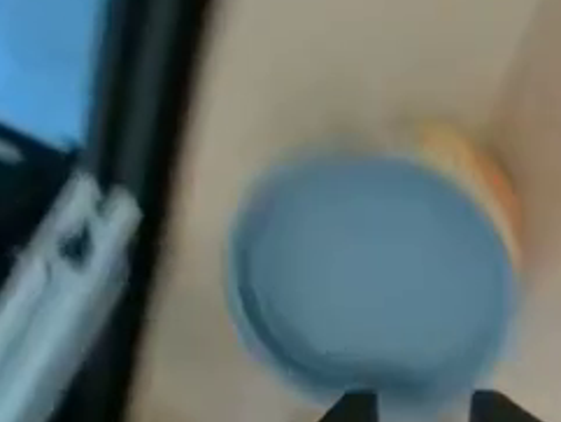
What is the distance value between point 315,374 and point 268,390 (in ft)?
0.162

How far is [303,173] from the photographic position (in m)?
0.162

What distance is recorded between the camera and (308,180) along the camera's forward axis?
0.163 m

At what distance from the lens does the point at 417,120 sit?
0.178m

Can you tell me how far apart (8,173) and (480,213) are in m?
0.302

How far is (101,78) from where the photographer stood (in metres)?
0.206

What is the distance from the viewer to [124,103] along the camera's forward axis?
8.11 inches

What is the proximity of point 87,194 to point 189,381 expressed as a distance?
0.065 meters

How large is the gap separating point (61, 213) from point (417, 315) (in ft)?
0.354

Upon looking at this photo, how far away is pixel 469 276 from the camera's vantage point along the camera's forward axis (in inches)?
6.16

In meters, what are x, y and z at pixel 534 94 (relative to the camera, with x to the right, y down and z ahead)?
(0.056, -0.026, 0.165)

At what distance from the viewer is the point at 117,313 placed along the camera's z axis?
0.756 feet

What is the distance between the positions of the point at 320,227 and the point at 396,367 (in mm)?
37

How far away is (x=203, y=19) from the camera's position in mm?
193

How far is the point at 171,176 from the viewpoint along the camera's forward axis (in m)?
0.213

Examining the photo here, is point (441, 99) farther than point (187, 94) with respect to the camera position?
No

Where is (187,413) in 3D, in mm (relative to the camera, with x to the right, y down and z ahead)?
(-29, 65, 241)

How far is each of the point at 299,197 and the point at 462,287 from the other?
0.040 meters

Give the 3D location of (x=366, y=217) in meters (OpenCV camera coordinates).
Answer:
(0.019, 0.002, 0.161)
